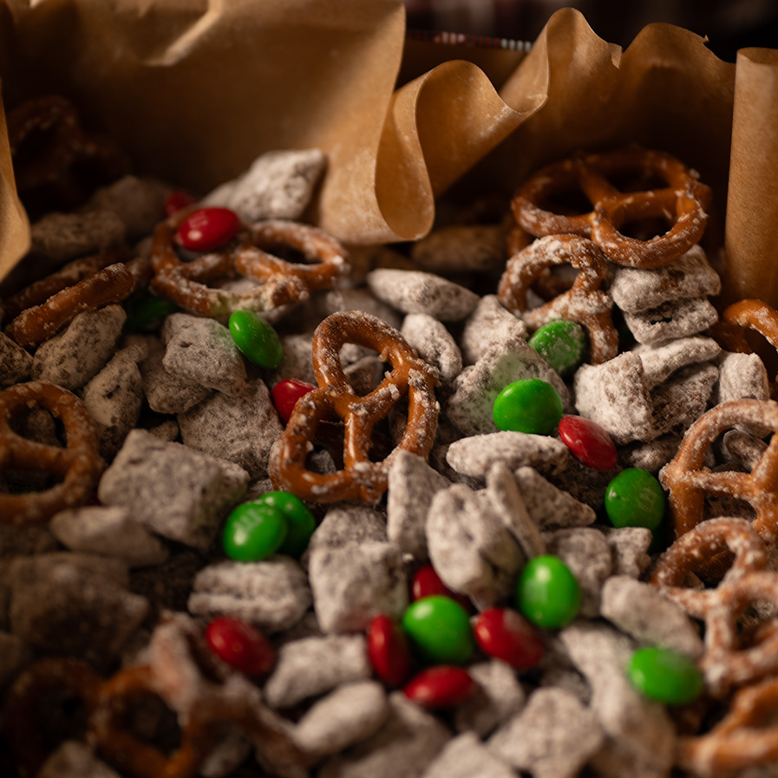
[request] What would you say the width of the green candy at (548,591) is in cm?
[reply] 1.3 cm
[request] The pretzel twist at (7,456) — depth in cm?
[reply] 27.0 cm
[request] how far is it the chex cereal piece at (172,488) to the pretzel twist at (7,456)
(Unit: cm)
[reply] 3.2 cm
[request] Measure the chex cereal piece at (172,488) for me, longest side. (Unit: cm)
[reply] 2.5 cm
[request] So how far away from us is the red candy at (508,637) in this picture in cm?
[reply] 25.6 cm
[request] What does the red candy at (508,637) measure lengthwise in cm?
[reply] 1.4 cm
